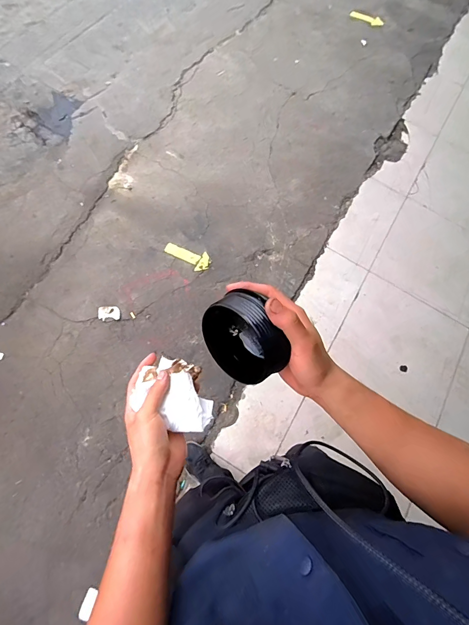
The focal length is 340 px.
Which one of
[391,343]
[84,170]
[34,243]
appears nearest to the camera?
[391,343]

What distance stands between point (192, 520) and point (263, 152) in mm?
2111

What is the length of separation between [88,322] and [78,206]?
75.8cm

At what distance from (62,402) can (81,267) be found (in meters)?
0.728

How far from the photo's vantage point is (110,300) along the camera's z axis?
176.3 cm

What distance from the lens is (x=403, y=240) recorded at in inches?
76.24

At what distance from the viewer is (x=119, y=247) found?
1902mm

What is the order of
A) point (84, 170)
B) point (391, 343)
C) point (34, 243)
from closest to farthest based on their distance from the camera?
1. point (391, 343)
2. point (34, 243)
3. point (84, 170)

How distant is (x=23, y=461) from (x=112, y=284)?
0.909 meters

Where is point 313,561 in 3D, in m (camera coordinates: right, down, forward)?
(0.067, 0.211, 0.286)

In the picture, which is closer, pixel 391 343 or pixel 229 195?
pixel 391 343

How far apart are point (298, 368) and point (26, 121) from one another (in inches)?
105.87

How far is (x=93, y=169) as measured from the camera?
6.946 ft

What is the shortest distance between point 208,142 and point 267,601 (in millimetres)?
2317

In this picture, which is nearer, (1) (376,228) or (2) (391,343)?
(2) (391,343)

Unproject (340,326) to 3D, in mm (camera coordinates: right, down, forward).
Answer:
(536, 72, 1701)

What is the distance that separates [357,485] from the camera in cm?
44.8

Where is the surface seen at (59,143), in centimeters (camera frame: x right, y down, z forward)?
(-113.2, -109.3, 217.7)

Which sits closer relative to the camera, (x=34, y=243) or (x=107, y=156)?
(x=34, y=243)

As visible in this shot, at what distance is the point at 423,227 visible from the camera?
1.985m

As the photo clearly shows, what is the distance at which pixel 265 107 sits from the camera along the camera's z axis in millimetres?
2294

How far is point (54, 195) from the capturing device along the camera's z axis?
202.1 centimetres

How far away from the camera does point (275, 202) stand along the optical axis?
199.7cm
